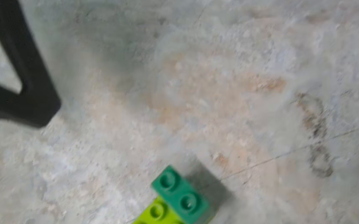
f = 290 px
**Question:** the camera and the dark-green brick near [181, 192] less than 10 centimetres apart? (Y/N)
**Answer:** N

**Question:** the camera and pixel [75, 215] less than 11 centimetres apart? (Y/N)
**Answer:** N

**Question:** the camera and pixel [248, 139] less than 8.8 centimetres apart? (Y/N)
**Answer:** N

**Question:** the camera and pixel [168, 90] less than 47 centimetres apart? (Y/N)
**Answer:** Y

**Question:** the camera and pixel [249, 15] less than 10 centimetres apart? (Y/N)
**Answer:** N

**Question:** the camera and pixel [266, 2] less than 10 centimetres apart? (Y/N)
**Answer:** N

